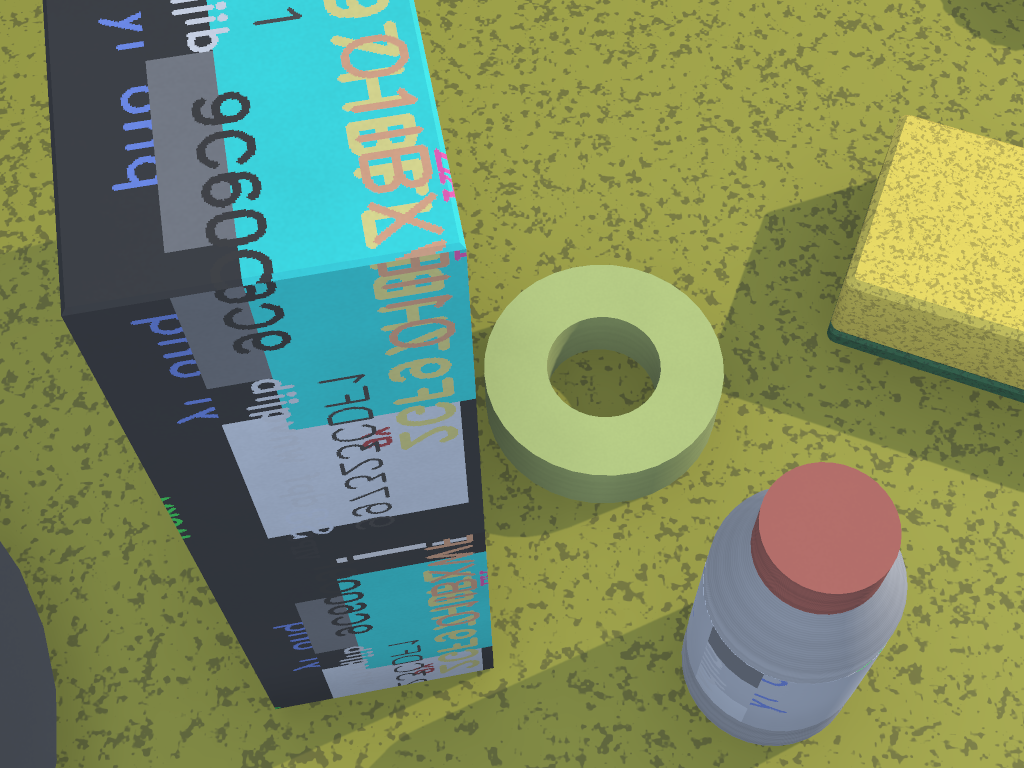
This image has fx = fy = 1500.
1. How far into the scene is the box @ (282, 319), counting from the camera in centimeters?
Its depth is about 22.4 centimetres.
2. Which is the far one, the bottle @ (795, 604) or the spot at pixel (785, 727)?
The spot at pixel (785, 727) is farther.
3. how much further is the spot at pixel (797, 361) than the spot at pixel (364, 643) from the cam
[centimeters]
The spot at pixel (797, 361) is 8.1 centimetres farther back.
